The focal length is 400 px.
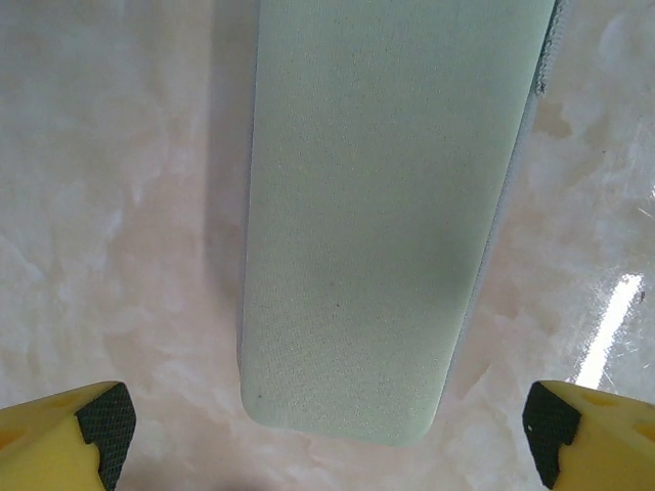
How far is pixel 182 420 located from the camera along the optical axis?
21.2 cm

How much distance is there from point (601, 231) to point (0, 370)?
11.96 inches

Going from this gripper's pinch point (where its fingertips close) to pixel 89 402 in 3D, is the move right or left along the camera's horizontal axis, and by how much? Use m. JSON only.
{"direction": "left", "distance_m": 0.048}

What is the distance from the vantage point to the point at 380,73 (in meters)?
0.10

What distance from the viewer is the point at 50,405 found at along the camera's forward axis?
78mm

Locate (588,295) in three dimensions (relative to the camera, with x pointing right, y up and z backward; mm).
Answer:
(99, -17, -151)

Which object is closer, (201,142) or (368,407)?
(368,407)

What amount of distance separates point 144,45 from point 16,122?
0.07 meters

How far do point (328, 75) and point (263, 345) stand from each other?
3.32 inches

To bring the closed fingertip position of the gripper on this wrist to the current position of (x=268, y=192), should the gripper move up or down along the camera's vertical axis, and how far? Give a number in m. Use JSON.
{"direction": "up", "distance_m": 0.052}

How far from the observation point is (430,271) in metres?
0.12

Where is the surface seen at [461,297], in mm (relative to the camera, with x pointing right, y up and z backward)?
(39, -14, -119)

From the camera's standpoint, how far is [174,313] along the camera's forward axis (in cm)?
18.9

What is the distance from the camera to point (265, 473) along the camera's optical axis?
21.4cm

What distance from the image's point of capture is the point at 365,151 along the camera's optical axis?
0.11 meters

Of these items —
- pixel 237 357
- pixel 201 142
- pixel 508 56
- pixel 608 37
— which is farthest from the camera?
pixel 237 357

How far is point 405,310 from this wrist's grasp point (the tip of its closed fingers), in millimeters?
40

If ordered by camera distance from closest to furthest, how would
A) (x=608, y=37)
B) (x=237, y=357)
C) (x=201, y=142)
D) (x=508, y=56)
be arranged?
(x=508, y=56), (x=608, y=37), (x=201, y=142), (x=237, y=357)

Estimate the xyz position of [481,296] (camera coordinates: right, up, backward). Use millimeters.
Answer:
(61, -18, -159)

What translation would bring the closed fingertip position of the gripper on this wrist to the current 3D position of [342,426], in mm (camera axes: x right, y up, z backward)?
(5, -27, -48)

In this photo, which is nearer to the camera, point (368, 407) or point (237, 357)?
point (368, 407)

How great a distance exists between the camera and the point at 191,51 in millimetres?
147

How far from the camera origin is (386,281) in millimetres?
119

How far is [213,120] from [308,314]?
0.09 m

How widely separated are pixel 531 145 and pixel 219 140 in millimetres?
114

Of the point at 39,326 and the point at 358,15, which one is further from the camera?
the point at 39,326

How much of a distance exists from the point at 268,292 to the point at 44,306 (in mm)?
149
